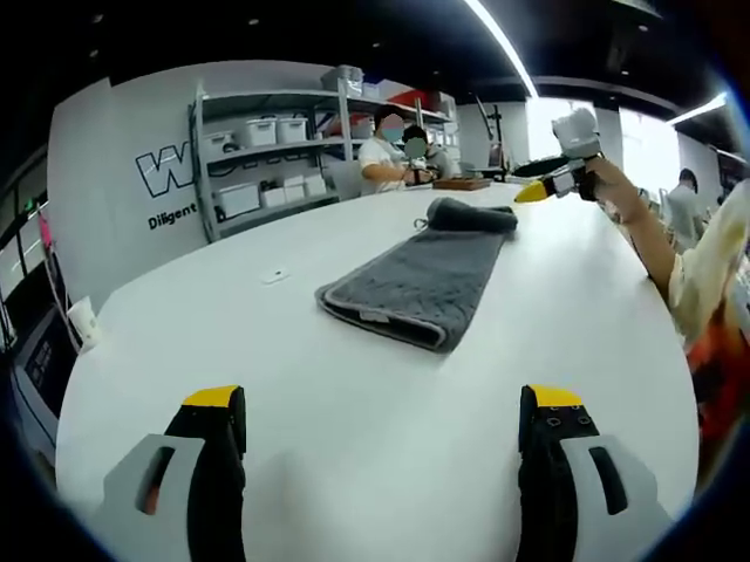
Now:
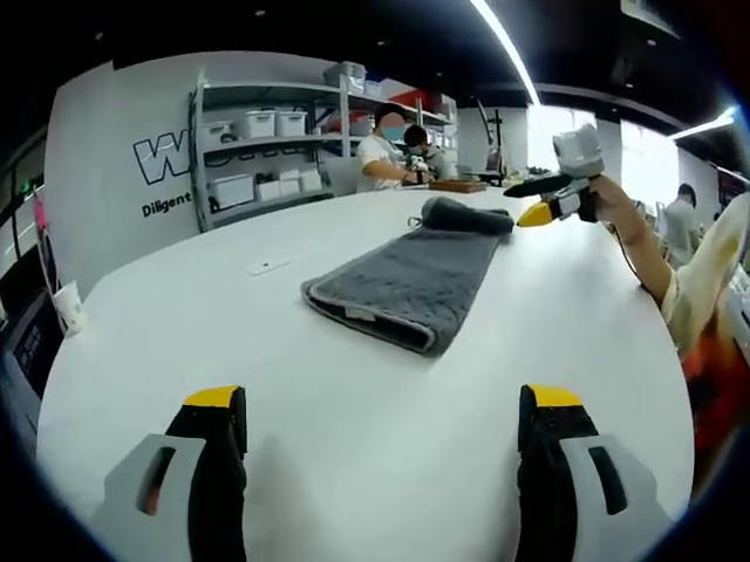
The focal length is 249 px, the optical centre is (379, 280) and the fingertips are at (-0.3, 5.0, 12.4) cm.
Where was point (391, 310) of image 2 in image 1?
[404, 312]
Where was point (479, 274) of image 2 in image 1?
[486, 273]
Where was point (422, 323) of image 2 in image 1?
[433, 322]
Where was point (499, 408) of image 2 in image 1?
[504, 406]
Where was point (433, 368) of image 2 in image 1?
[443, 365]
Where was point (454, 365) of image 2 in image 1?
[463, 363]
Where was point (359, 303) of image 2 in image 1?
[372, 306]
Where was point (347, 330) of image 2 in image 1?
[362, 333]
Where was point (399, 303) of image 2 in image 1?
[410, 305]
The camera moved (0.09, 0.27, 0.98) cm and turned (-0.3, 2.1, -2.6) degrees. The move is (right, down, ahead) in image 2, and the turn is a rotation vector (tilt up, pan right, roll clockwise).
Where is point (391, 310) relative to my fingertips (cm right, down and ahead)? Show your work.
Match in image 1: (404, 312)
Lens distortion: small
Corrected for the turn = (404, 312) rotated by (0.3, -2.1, 2.6) degrees = (393, 311)
Parallax in x = 393 - 391 = 2 px, too small to triangulate
Estimated depth ≈ 21.8 cm
Right of the camera = (x - centre x) * depth / focal length = (391 - 379) * 21.8 / 249 = 1.1 cm
Down from the camera = (y - centre y) * depth / focal length = (310 - 280) * 21.8 / 249 = 2.6 cm
Offset = (right, down, depth) - fingertips = (1.1, 2.6, 21.8) - (-0.3, 5.0, 12.4) = (1.4, -2.4, 9.4) cm
Is that point where the fingertips would close? no
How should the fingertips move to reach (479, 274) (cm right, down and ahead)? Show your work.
Match in image 1: (486, 273)
Lens distortion: small
Corrected for the turn = (486, 273) rotated by (0.3, -2.1, 2.6) degrees = (476, 276)
Parallax in x = 476 - 479 = -3 px, too small to triangulate
Estimated depth ≈ 29.8 cm
Right of the camera ≈ 12.7 cm
Down from the camera ≈ -0.8 cm
Offset = (right, down, depth) - fingertips = (12.7, -0.8, 29.8) - (-0.3, 5.0, 12.4) = (13.0, -5.8, 17.4) cm
Is that point where the fingertips would close? no
